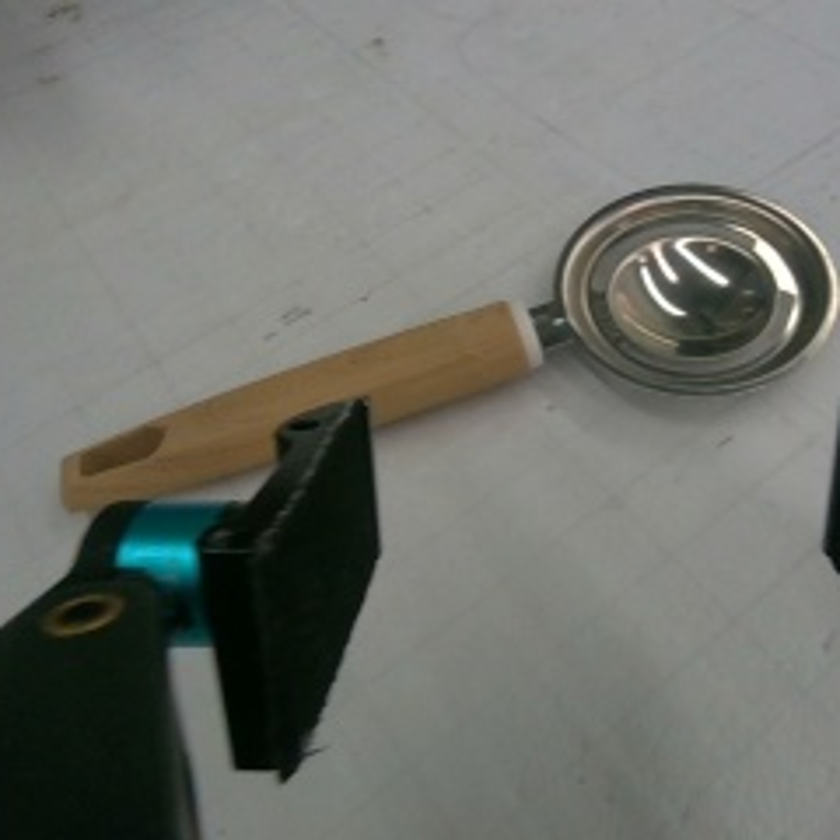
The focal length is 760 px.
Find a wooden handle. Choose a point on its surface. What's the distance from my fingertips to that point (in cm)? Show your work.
Where the fingertips would meet: at (584, 463), depth ~ 11.2 cm
Wooden handle: at (470, 351), depth ~ 18.5 cm
Ahead = object depth - fingertip depth = 18.5 - 11.2 = 7.3 cm
Right of the fingertips ~ -2.2 cm
Down from the fingertips ~ -2.3 cm
Straight-line distance = sqrt(ahead**2 + right**2 + down**2) = sqrt(7.3**2 + (-2.2)**2 + (-2.3)**2) = 8.0 cm
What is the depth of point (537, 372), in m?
0.202
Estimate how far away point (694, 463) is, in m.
0.182
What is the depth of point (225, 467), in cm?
18.5
